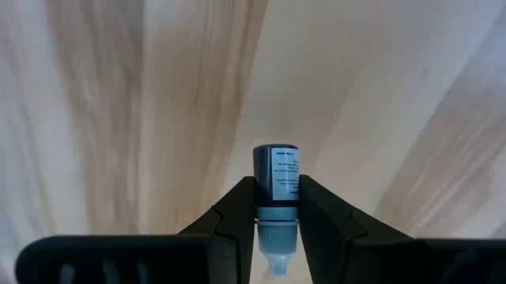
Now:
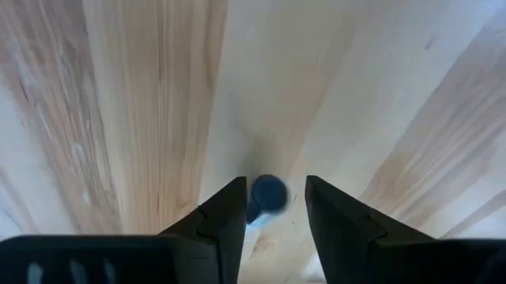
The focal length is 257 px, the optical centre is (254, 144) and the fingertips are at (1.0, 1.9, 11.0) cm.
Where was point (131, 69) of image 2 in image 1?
[172, 92]
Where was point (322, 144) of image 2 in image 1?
[333, 162]
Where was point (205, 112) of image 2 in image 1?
[232, 127]
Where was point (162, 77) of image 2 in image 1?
[197, 99]
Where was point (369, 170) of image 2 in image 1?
[376, 192]
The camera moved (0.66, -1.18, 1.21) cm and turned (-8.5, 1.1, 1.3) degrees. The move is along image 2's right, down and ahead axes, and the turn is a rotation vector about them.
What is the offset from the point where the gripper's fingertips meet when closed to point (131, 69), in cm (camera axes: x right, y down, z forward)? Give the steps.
In image 1: (172, 92)
Lens distortion: small
Corrected for the turn = (172, 92) rotated by (8.5, -1.1, -1.3) degrees = (161, 52)
Disparity in x = 161 - 131 = 30 px
Pixels from centre = 161 - 254 = -93 px
Depth = (focal length * move right - pixels from centre * move ahead) / disparity = (257 * 0.66 - (-93) * 1.21) / 30 = (169.62 - (-112.53)) / 30 = 282.15 / 30 = 9.4 cm
Right of the camera = (x - centre x) * depth / focal length = (131 - 254) * 9.4 / 257 = -4.5 cm
Down from the camera = (y - centre y) * depth / focal length = (69 - 144) * 9.4 / 257 = -2.7 cm
From the fingertips = (right, down, depth) - fingertips = (-4.5, -2.7, 9.4) - (1.0, 1.9, 11.0) = (-5.5, -4.6, -1.6) cm
Between the fingers? no
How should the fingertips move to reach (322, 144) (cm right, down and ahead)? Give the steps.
In image 1: (333, 162)
Lens distortion: small
Corrected for the turn = (333, 162) rotated by (8.5, -1.1, -1.3) degrees = (328, 122)
Disparity in y = 122 - 144 = -22 px
Pixels from centre = 122 - 144 = -22 px
Depth = (focal length * move down - pixels from centre * move ahead) / disparity = (257 * (-1.18) - (-22) * 1.21) / (-22) = (-303.26 - (-26.62)) / (-22) = -276.64 / (-22) = 12.6 cm
Right of the camera = (x - centre x) * depth / focal length = (322 - 254) * 12.6 / 257 = 3.3 cm
Down from the camera = (y - centre y) * depth / focal length = (144 - 144) * 12.6 / 257 = 0.0 cm
From the fingertips = (right, down, depth) - fingertips = (3.3, 0.0, 12.6) - (1.0, 1.9, 11.0) = (2.3, -1.9, 1.6) cm
Between the fingers? no
